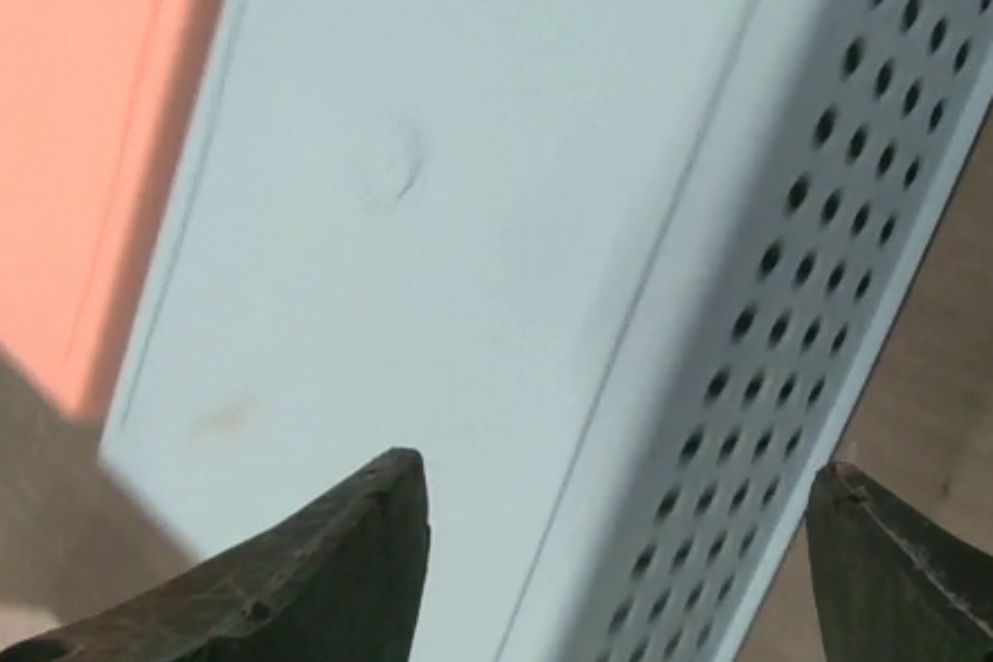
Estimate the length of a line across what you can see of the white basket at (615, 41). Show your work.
True size ≈ 20.7 cm
Edge pixels: (210, 67), (874, 358)
Size in pixels = √((874 - 210)² + (358 - 67)²) = 725 px
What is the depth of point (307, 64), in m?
0.259
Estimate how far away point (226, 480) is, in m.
0.276
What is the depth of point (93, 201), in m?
0.325
